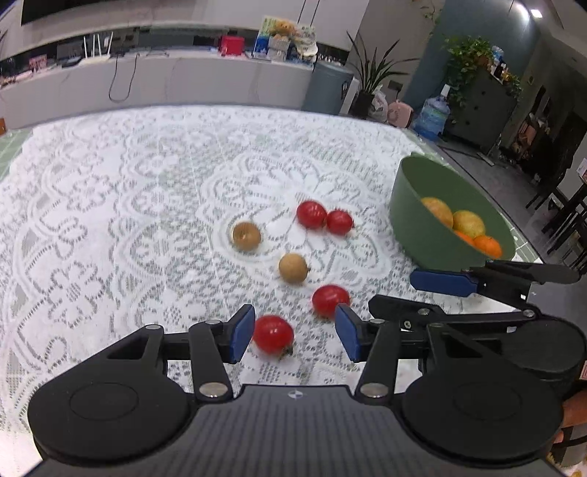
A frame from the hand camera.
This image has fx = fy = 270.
Query: Suppose a straight sweep across the picture passes the orange @ column 486, row 244 and then the small round brown fruit @ column 245, row 232. Does it end on the left or right side? Answer in JSON.
Result: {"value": "left"}
Query: Moving from the small round brown fruit @ column 245, row 232 to the orange @ column 486, row 244, does the horizontal pixel coordinate increase? Answer in JSON.
Result: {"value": "yes"}
